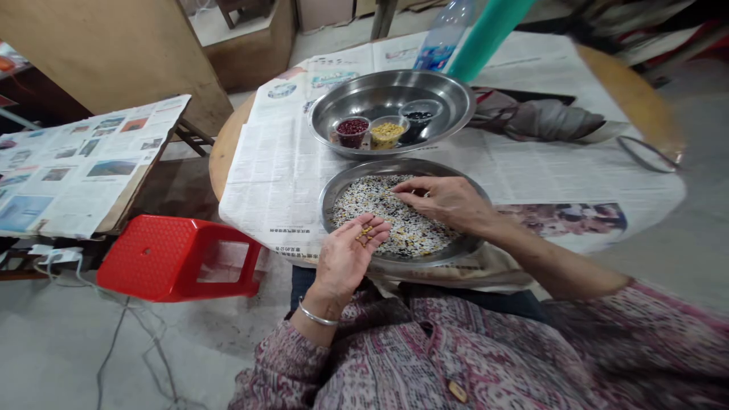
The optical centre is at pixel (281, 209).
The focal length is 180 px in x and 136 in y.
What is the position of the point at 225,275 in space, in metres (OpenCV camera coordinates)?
(-0.286, 0.450, 0.933)

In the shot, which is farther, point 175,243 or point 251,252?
point 251,252

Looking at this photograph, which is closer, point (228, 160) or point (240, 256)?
point (228, 160)

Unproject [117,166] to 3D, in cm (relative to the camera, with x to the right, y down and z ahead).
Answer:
(-68.6, -24.1, 76.3)

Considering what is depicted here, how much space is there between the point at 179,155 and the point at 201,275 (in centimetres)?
127.5

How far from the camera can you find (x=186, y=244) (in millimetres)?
518

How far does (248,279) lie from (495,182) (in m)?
0.82

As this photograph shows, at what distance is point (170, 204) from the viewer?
1257mm

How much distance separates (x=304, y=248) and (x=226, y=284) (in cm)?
48.1

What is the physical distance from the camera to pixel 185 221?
0.56 meters

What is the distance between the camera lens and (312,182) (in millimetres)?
396

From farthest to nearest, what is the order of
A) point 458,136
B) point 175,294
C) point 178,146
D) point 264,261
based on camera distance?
point 178,146 → point 264,261 → point 175,294 → point 458,136

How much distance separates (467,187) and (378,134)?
7.72 inches

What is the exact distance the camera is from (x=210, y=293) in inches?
23.35

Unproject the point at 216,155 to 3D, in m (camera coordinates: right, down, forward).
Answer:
(-0.191, -0.212, 0.538)

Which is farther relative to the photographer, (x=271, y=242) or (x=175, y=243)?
(x=175, y=243)

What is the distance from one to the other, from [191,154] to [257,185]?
4.292 feet

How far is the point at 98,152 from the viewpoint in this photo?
2.834 ft

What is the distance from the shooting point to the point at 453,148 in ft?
1.15

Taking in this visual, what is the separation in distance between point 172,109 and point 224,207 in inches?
31.90

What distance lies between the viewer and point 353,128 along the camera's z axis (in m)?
0.34

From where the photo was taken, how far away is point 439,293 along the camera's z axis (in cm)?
30.9

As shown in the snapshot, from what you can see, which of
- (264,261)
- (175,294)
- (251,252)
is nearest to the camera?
(175,294)
